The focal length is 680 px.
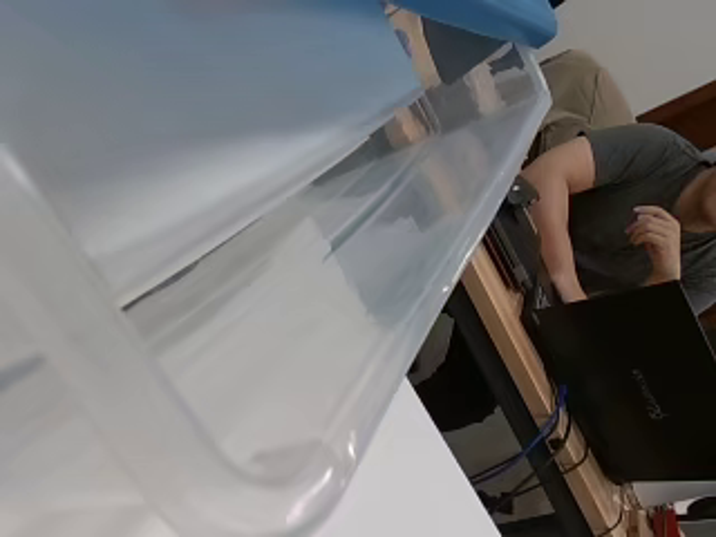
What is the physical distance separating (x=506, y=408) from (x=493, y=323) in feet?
0.508

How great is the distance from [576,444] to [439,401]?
0.633 metres

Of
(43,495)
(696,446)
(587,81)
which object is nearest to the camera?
(43,495)

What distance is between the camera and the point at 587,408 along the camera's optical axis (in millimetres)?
1141

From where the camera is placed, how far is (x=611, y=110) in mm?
1942

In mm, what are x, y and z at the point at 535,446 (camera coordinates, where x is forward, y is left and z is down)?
(1106, -282, 288)

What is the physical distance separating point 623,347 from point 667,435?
0.164m

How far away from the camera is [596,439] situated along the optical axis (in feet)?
3.807

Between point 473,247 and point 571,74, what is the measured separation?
1.925 meters

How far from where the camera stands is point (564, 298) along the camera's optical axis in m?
1.339

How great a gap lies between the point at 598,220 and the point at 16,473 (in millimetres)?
1489

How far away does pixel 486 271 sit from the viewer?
3.547 feet

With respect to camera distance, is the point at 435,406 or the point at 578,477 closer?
the point at 578,477

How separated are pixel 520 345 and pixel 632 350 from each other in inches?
6.69

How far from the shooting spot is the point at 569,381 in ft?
3.721

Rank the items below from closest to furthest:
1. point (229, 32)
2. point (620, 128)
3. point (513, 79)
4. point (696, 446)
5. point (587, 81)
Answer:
point (229, 32)
point (513, 79)
point (696, 446)
point (620, 128)
point (587, 81)

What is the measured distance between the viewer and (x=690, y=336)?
1.016 metres

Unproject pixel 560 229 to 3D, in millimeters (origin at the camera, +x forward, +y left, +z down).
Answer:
(1379, -403, -80)

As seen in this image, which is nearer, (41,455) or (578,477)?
(41,455)

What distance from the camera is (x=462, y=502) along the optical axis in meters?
0.583

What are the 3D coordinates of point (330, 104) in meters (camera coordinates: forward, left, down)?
(0.306, 0.014, -0.074)

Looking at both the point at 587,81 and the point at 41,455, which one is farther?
the point at 587,81

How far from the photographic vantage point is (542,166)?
148.1 cm
